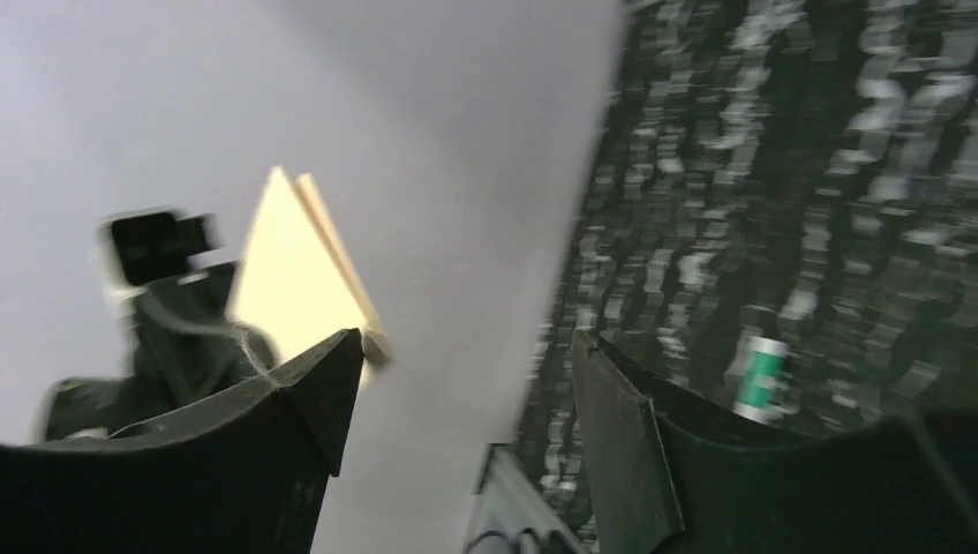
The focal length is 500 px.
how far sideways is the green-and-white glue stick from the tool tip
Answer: 25.4 cm to the right
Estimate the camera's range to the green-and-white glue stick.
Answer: roughly 43.6 cm
